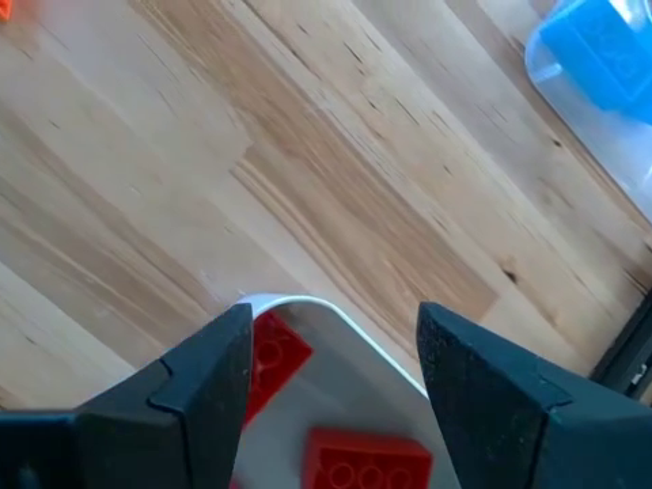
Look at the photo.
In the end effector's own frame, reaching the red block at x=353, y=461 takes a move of nineteen millimetres to the right, one hundred thirty-three millimetres down and eighty-three millimetres forward.
